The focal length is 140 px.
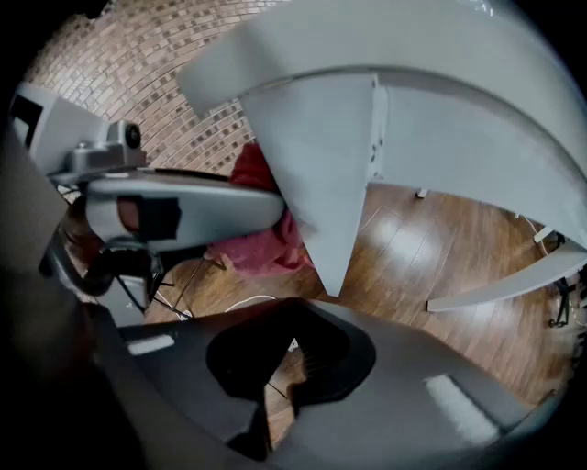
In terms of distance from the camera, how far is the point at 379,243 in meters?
0.712

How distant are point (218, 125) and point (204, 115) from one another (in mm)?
124

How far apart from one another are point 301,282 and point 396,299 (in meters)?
0.505

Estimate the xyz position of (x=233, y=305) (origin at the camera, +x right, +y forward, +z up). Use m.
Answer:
(-0.388, 0.749, -0.462)

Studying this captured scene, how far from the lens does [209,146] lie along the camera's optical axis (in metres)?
0.796

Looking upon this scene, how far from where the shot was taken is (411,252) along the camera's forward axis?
2.083 feet

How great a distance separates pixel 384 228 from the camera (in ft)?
2.443

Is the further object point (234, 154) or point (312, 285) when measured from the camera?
point (234, 154)

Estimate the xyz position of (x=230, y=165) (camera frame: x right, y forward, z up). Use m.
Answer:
(-0.535, 1.006, 0.526)

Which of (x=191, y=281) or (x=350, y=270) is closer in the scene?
(x=350, y=270)

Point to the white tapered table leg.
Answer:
(322, 184)

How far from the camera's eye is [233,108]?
2.391 ft

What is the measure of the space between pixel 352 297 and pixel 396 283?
0.799 feet

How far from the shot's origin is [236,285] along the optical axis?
810 mm

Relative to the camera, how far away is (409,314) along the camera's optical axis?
0.502 m

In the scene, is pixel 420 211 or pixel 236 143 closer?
pixel 420 211

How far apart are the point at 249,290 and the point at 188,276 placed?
0.623m

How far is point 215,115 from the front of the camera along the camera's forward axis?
2.244ft
